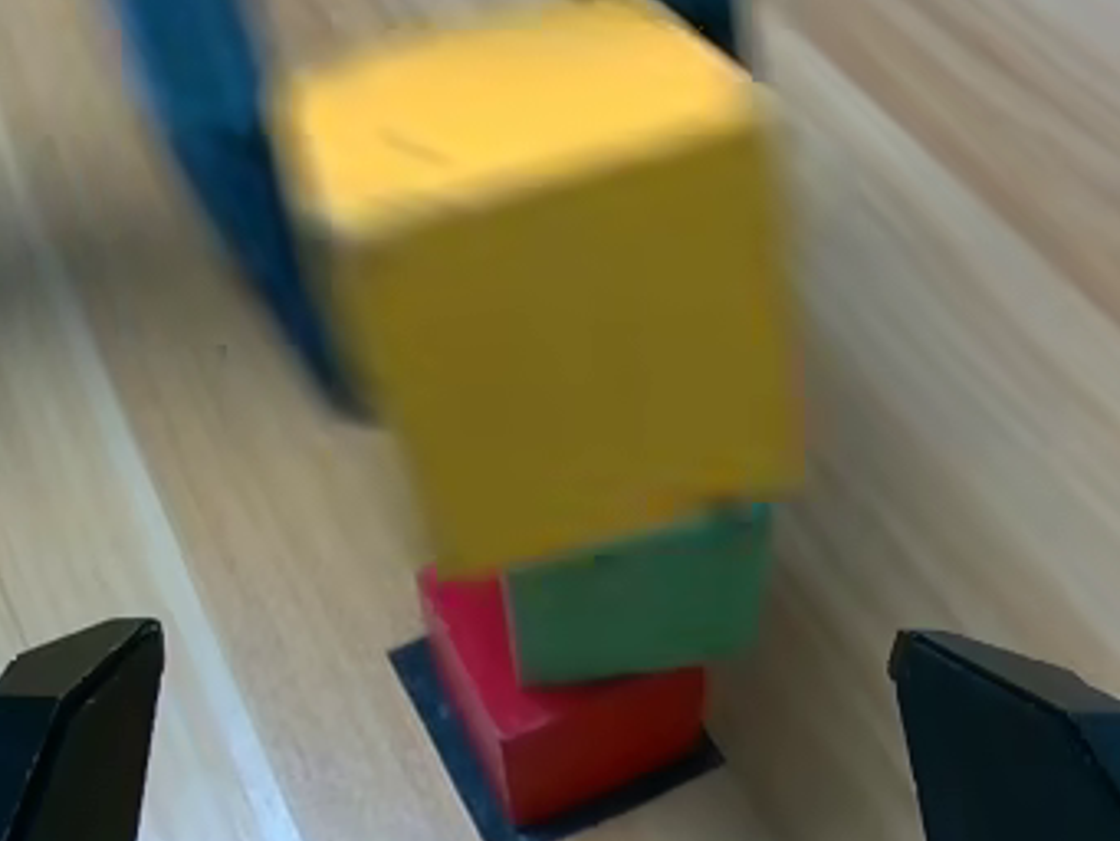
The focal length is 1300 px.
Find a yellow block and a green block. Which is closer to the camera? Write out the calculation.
Yellow block: pixel (537, 198), depth ≈ 11.2 cm
Green block: pixel (668, 599), depth ≈ 20.6 cm
Compare the depths: 11.2 < 20.6
Answer: yellow block
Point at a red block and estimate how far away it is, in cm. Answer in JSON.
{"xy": [563, 747], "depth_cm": 23.2}
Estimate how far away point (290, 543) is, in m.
0.29
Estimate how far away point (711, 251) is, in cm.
11.7
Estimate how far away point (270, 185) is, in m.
0.14
